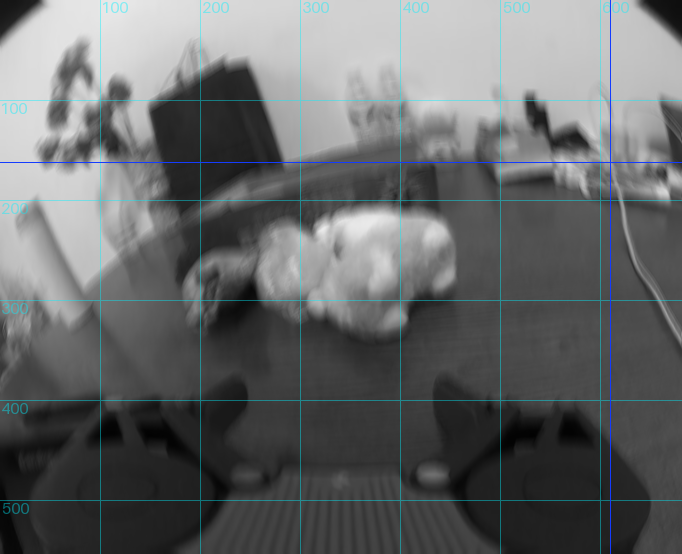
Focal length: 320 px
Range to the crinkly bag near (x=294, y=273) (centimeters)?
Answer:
~22 cm.
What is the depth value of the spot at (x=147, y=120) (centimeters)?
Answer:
~63 cm.
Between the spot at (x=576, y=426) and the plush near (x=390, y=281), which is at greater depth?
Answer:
The plush near (x=390, y=281).
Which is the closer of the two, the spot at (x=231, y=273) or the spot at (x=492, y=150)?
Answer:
The spot at (x=231, y=273).
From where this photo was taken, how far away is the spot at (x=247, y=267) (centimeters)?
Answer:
~27 cm.
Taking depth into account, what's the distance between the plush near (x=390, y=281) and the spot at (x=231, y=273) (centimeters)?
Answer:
~14 cm.
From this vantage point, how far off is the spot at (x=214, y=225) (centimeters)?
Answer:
~36 cm.
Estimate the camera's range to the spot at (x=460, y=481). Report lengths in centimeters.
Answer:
~6 cm.
